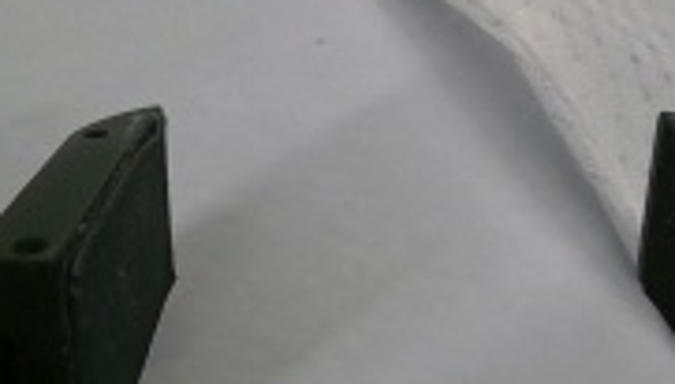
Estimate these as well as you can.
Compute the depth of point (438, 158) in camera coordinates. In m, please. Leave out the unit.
0.149

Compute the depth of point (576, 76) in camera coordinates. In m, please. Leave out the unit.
0.162

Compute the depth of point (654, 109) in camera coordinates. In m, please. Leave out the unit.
0.163

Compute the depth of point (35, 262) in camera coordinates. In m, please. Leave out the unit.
0.067

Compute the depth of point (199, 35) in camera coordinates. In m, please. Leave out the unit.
0.144

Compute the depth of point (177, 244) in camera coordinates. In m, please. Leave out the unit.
0.129

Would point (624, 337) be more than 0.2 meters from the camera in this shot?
No.

